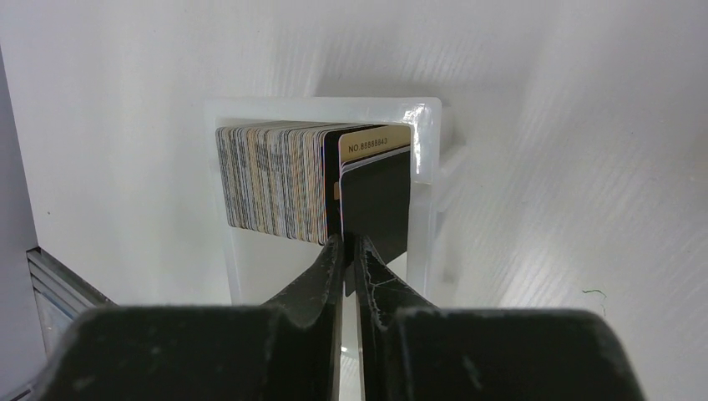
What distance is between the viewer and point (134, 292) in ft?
1.43

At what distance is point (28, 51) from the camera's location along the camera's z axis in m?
0.37

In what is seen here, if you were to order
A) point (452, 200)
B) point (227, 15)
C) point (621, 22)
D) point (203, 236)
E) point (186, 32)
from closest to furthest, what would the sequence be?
point (621, 22) → point (452, 200) → point (227, 15) → point (186, 32) → point (203, 236)

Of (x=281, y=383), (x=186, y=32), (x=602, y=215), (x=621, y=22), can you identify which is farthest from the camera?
(x=186, y=32)

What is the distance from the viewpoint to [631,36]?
0.514 ft

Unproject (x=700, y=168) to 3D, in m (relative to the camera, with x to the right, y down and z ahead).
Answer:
(0.156, -0.015, 0.161)

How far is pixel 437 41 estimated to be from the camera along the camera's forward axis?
0.634 ft

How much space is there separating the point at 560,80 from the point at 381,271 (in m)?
0.14

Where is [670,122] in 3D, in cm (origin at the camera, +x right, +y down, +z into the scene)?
(14.3, -3.6, 16.0)

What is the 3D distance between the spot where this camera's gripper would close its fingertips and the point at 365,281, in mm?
54

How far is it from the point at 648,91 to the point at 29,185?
642 millimetres

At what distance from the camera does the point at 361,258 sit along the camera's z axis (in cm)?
11.3

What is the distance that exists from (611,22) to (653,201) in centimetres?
8.6

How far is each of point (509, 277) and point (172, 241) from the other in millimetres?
314

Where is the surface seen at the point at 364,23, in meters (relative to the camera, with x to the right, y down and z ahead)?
(0.007, -0.103, 0.208)

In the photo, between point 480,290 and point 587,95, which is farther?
point 480,290

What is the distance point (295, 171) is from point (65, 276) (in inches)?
21.44

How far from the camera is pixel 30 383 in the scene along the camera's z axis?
65.4cm

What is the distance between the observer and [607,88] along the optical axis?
16.6cm

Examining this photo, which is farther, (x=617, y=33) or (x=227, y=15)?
(x=227, y=15)

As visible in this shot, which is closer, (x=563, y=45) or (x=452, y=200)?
(x=563, y=45)

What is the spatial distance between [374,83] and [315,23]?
0.05 metres

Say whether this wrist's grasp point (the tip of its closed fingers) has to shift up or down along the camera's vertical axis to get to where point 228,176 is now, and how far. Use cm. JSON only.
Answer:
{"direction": "up", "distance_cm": 2.9}

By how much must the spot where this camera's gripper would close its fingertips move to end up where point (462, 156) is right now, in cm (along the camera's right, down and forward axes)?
(6.4, -4.3, 5.7)

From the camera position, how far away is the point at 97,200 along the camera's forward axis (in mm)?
407

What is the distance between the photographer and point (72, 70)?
35.1cm

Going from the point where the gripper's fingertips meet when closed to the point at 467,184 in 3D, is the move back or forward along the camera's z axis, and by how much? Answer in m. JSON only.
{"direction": "forward", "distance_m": 0.061}
